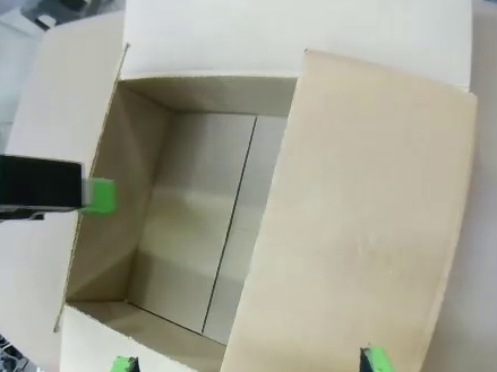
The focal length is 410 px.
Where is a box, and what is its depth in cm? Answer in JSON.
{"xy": [307, 254], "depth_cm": 25.1}
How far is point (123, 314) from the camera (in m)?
0.437
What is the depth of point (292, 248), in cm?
25.3
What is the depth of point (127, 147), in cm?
43.9
